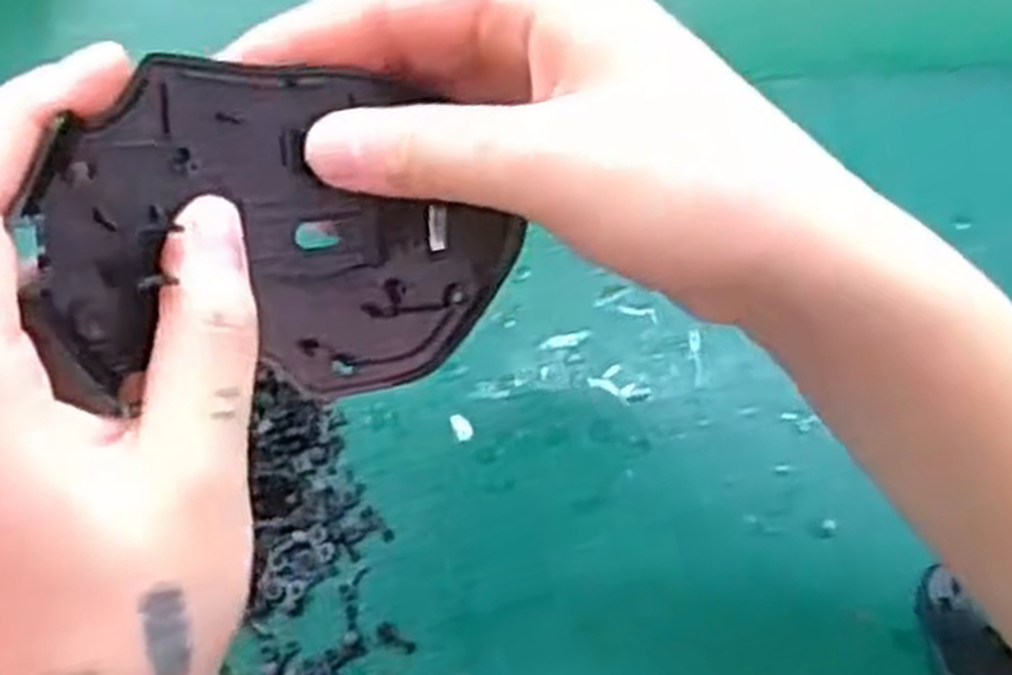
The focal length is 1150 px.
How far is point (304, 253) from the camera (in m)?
0.256
